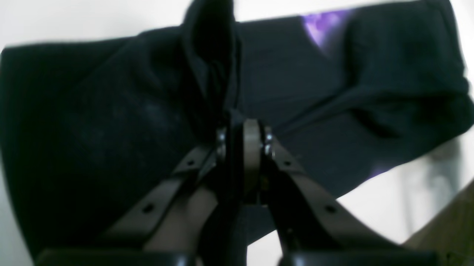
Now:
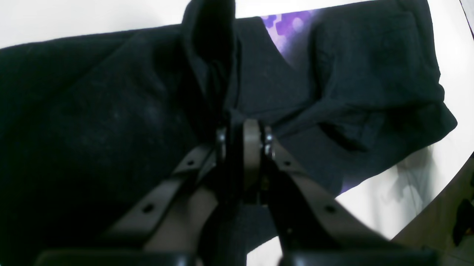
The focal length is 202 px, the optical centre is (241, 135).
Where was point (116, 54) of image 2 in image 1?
moved
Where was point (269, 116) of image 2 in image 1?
[306, 101]
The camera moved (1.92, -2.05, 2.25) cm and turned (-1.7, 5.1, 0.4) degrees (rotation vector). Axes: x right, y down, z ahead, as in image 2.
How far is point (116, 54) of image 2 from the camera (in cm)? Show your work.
Same point in image 1: it moved, so can't triangulate
Estimated depth ~ 12.8 cm
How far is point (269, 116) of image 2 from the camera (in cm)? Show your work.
Same point in image 1: (306, 101)
Lens distortion: small
With the camera's turn undone = (306, 101) rotated by (1.7, -5.1, -0.4) degrees = (287, 95)
Shift in y = 95 - 116 = -21 px
Pixels from centre = 95 - 135 = -40 px
Depth = (focal length * move down - pixels from centre * move ahead) / shift = (202 * (-2.05) - (-40) * 2.25) / (-21) = (-414.1 - (-90)) / (-21) = -324.1 / (-21) = 15.4 cm
